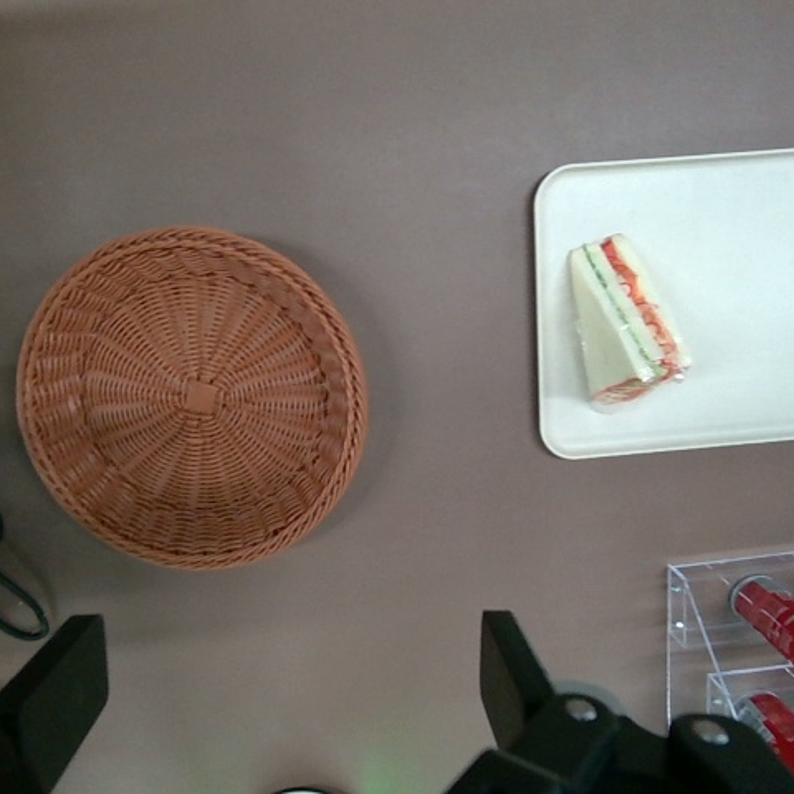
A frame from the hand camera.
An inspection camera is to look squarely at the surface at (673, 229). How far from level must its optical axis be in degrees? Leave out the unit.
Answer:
90
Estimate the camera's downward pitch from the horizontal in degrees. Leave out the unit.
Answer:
78
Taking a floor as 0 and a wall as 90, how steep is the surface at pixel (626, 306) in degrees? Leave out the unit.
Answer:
49
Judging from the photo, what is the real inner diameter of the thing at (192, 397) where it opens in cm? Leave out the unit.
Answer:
27
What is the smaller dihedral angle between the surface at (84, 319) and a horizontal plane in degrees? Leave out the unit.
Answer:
52
